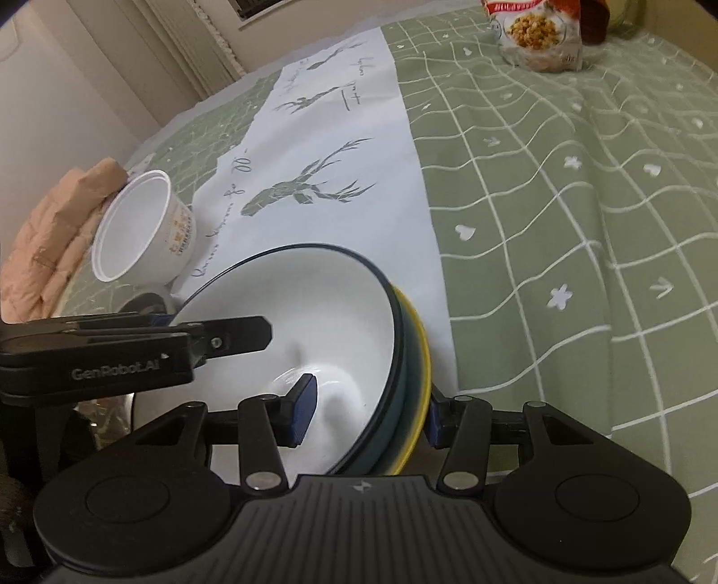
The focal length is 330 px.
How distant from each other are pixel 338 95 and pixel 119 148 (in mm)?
1589

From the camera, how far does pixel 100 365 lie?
8.8 cm

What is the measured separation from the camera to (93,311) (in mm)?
430

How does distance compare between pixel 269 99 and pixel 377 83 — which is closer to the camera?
pixel 377 83

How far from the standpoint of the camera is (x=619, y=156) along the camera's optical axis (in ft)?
0.634

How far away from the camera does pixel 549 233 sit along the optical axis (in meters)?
0.172

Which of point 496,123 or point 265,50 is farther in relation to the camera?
point 265,50

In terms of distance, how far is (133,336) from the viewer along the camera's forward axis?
10.7 cm

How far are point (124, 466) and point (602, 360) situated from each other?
161 mm

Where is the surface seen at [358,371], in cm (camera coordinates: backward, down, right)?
(-14.9, 3.0, -0.2)

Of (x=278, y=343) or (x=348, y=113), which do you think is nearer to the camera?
(x=278, y=343)

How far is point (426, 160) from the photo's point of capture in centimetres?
28.2

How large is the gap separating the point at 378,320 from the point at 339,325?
0.025 metres

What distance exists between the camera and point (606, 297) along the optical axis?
0.414ft

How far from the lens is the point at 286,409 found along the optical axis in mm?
97

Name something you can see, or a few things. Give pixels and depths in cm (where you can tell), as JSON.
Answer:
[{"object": "yellow-rimmed bowl", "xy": [419, 359]}, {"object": "peach quilted cloth", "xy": [59, 224]}, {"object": "dark-rimmed bowl", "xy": [313, 324], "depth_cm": 16.6}, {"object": "green checked tablecloth", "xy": [560, 202], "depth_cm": 17.2}]

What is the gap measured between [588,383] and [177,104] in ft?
7.834

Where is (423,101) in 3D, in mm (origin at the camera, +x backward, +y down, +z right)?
(-353, -248, 73)
